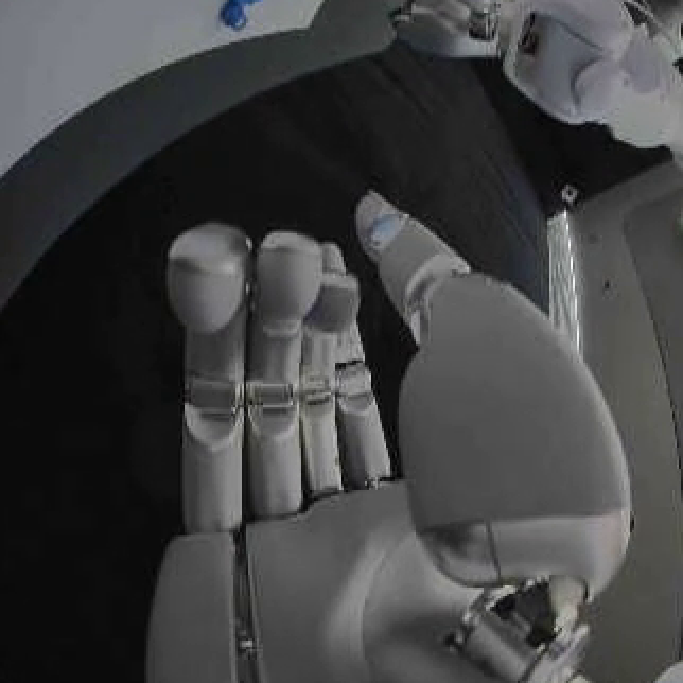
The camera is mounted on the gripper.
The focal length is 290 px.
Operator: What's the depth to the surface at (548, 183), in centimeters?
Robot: 225.1 cm
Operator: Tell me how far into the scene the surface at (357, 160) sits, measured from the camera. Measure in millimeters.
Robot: 916 mm
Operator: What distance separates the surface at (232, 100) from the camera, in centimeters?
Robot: 33.6 cm
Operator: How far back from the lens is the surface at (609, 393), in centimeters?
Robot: 122.0 cm
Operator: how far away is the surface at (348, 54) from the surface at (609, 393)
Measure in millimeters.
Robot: 1924 mm
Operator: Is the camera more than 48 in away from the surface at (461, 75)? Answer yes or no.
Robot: Yes
